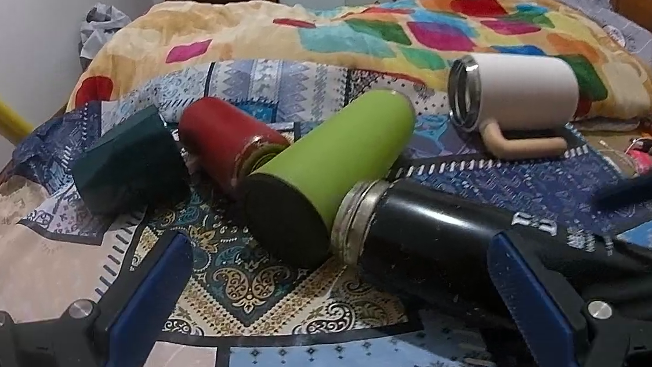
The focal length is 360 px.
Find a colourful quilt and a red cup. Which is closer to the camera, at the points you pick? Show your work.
Colourful quilt: at (413, 39), depth ≈ 78.6 cm
Red cup: at (225, 138), depth ≈ 25.2 cm
Depths: 25.2 < 78.6
Closer: red cup
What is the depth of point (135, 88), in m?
0.593
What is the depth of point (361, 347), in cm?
16.0
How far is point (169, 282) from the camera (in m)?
0.089
